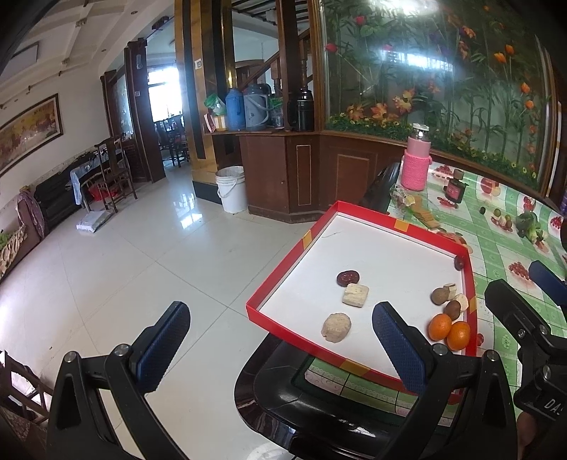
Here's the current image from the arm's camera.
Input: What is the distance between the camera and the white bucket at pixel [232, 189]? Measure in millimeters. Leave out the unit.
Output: 1846
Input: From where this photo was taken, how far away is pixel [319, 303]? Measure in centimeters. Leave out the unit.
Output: 24.3
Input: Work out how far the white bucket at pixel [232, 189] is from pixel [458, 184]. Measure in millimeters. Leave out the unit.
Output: 1701
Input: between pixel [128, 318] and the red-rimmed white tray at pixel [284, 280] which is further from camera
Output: pixel [128, 318]
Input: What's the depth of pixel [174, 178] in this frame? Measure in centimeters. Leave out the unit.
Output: 302.5
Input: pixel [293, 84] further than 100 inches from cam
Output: No
